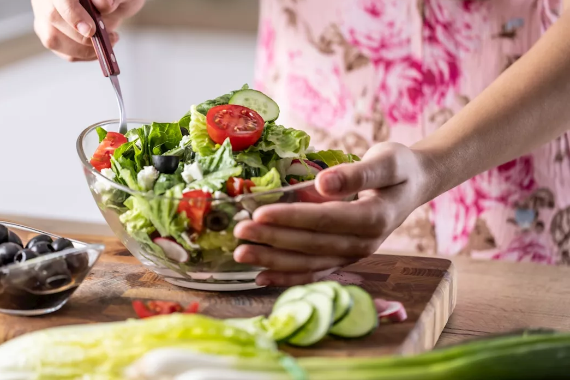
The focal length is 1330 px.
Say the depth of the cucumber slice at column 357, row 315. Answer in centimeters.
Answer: 101.6
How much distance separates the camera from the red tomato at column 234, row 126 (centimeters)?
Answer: 108.5
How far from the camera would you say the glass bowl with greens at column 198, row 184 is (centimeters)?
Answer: 105.9
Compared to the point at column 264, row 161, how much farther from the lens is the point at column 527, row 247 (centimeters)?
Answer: 32.8
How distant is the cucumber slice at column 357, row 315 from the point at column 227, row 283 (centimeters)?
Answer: 13.1
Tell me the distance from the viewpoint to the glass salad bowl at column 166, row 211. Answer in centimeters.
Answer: 103.8
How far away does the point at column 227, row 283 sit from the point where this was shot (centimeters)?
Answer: 110.1
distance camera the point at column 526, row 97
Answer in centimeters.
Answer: 118.1
